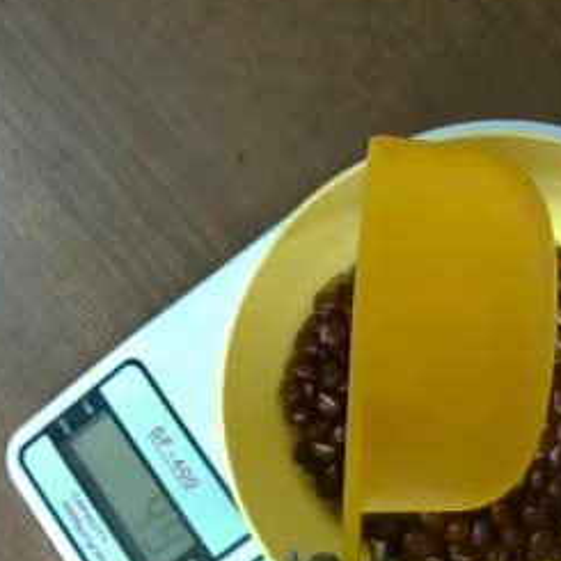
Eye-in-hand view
Question: Which image half, left or right, should the arm drop a lid in so it shares a side with the part of the white digital scale at (133, 482)?
Answer: left

Question: If a hook dragged the white digital scale at (133, 482) horizontally until it reached the nearer side edge of the picture, would it move right or left?
Answer: left

